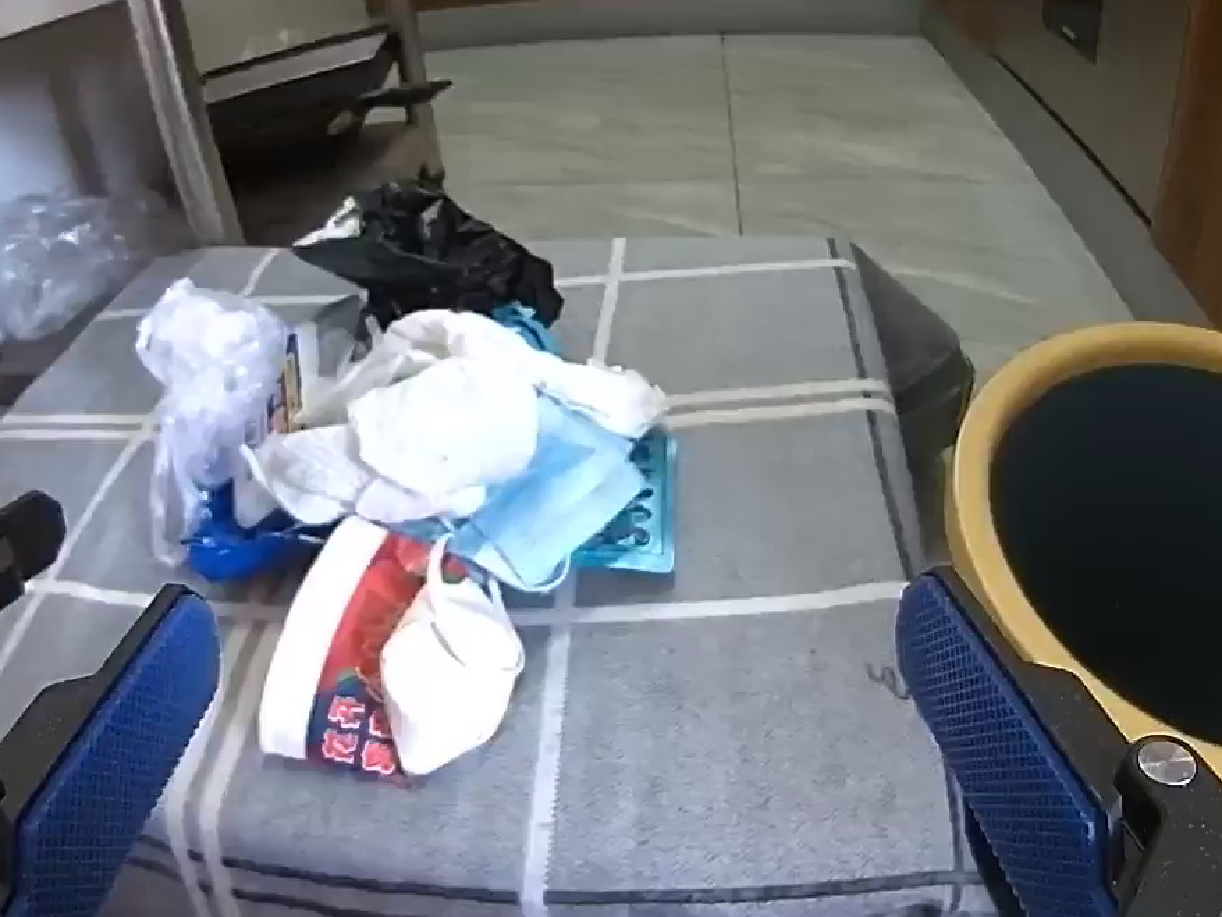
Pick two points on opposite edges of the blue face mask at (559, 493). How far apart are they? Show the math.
True span ~ 6.8 cm
Endpoints: (506, 582), (600, 426)
Apparent span = sqrt((600 - 506)**2 + (582 - 426)**2) = 182 px
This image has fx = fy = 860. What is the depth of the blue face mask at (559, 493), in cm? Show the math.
Distance = focal length * true span / apparent span = 860 * 6.8 / 182 = 32.1 cm
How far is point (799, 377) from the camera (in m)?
0.409
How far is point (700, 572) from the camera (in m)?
0.321
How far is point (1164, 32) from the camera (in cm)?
64.0
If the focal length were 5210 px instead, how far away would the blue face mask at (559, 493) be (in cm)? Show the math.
Distance = focal length * true span / apparent span = 5210 * 6.8 / 182 = 194.7 cm
